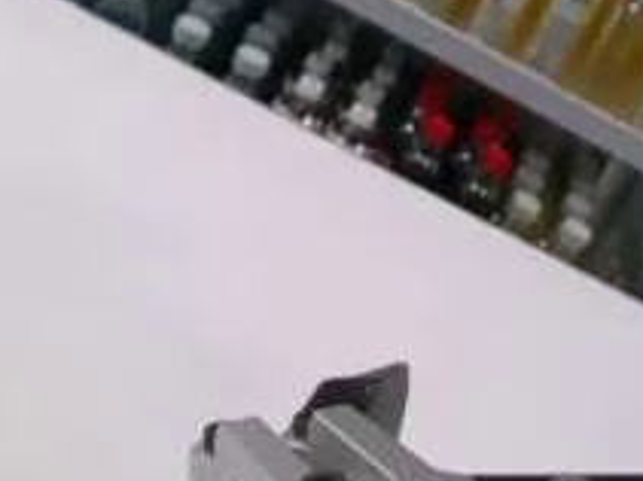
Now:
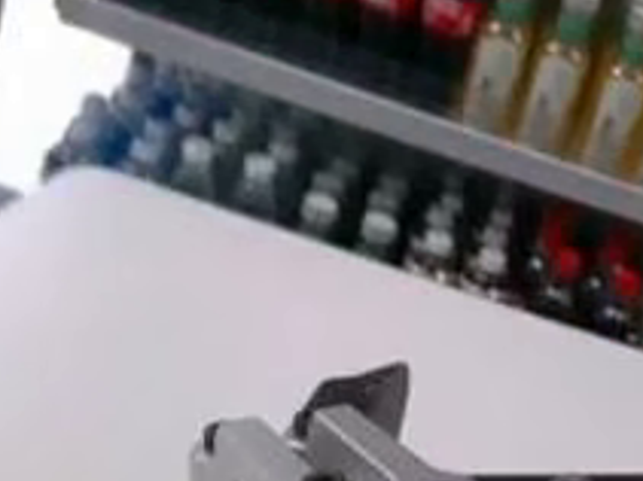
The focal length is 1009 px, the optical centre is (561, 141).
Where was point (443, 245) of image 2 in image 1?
[315, 90]
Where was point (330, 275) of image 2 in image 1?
[142, 72]
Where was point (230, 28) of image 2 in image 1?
out of view
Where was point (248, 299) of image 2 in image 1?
[39, 77]
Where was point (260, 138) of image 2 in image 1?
out of view
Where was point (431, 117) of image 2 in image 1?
out of view
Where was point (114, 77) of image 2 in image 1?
out of view
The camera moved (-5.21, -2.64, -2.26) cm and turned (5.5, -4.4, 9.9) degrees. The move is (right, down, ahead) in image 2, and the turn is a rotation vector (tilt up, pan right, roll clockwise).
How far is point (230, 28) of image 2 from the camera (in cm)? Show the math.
Match in image 1: out of view, so can't triangulate
Depth by eye ≈ 113.9 cm
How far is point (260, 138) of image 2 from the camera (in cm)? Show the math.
Match in image 1: out of view, so can't triangulate
Depth by eye ≈ 127.5 cm
